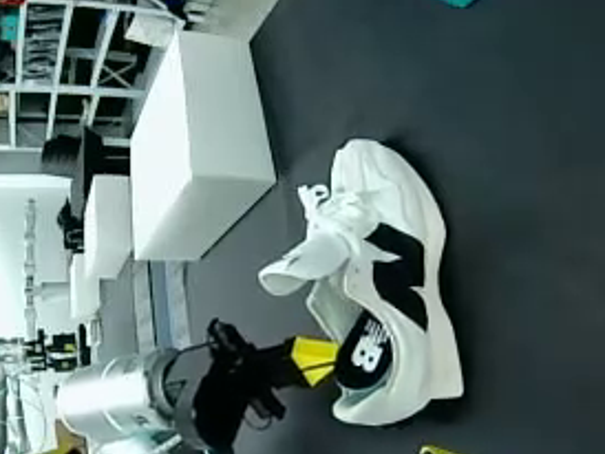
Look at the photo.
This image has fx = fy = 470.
**camera to point (453, 93) distance pls
(A) 43.1 cm
(B) 93.1 cm
(C) 201.1 cm**
(A) 43.1 cm

**For this image, determine the depth of point (480, 263).
(A) 40.0 cm
(B) 19.8 cm
(C) 81.1 cm**
(A) 40.0 cm

**Would point (111, 124) be farther from the viewpoint than point (263, 71)?
(A) No
(B) Yes**
(B) Yes

